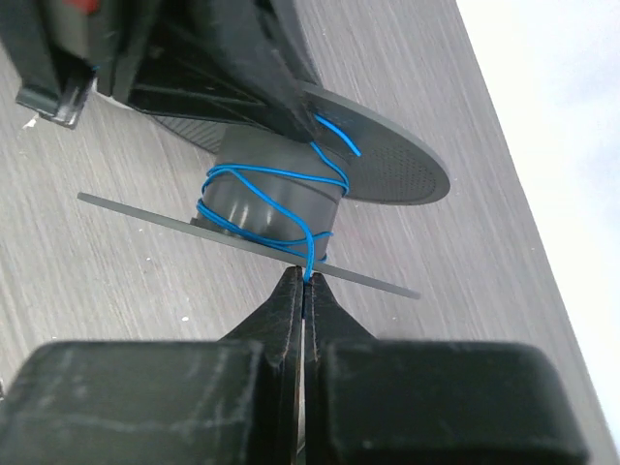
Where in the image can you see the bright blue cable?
(304,177)

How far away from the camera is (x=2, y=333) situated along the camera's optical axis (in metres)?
0.39

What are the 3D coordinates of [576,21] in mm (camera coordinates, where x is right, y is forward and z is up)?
(328, 464, 260)

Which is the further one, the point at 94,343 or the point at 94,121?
the point at 94,121

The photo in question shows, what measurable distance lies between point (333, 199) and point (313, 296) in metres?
0.11

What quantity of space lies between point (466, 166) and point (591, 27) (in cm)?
21.0

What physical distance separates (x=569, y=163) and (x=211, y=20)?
0.59m

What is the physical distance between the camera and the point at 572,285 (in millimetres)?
571

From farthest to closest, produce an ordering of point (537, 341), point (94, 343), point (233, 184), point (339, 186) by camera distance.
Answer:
point (537, 341)
point (339, 186)
point (233, 184)
point (94, 343)

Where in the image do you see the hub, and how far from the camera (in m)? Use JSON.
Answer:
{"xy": [287, 194], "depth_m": 0.190}

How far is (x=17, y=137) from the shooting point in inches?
16.32

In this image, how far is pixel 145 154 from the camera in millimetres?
444

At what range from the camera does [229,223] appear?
185mm

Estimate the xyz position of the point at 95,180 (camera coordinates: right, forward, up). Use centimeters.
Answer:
(-24.6, 42.9, 5.9)

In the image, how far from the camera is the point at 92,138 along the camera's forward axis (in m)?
0.43

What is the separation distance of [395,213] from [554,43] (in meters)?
0.31

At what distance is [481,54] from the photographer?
0.57 meters

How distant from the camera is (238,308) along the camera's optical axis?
1.481 feet

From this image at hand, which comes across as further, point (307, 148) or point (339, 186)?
point (339, 186)
